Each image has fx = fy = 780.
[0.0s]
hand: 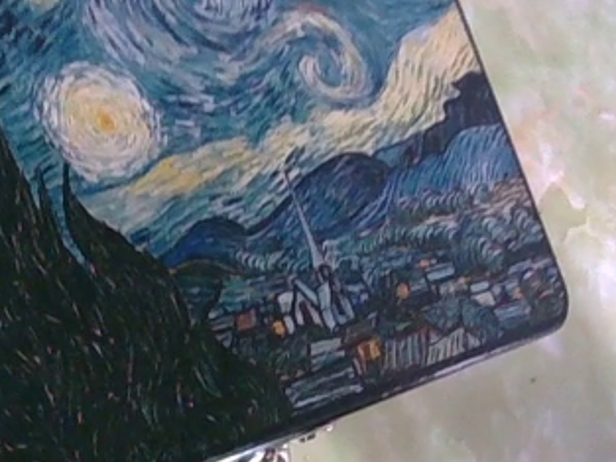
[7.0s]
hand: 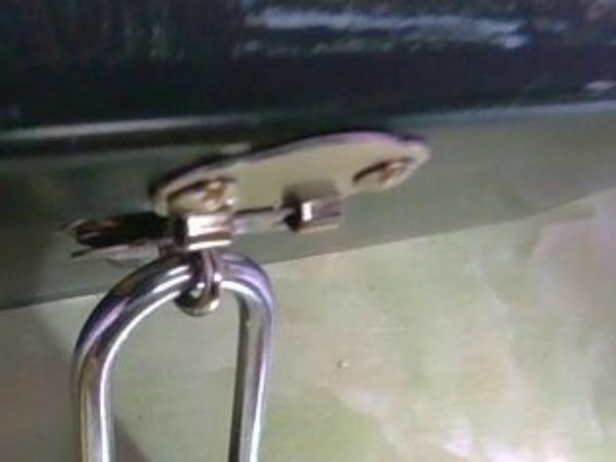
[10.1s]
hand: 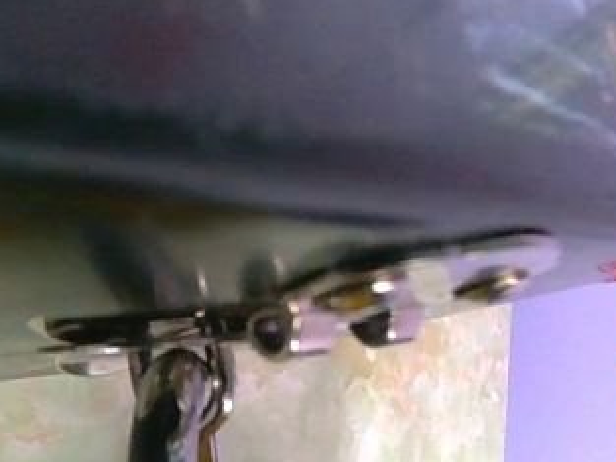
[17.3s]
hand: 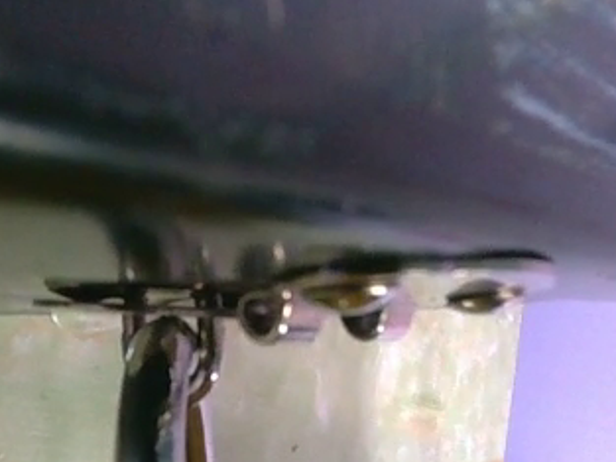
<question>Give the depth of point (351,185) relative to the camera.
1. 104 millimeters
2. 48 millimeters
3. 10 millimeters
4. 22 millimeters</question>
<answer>2.</answer>
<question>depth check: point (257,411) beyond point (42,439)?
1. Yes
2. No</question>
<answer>1.</answer>
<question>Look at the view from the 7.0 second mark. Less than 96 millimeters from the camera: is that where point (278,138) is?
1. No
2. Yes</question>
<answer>2.</answer>
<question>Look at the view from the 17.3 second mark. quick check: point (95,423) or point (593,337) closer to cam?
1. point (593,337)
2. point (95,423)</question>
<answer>2.</answer>
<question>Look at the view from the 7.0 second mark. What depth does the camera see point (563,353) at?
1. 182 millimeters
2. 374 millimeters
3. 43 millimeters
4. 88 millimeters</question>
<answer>1.</answer>
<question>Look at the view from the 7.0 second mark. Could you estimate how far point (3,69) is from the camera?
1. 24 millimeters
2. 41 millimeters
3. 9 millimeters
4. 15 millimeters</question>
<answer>2.</answer>
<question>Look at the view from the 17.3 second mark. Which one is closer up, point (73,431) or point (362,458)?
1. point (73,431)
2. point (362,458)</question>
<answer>1.</answer>
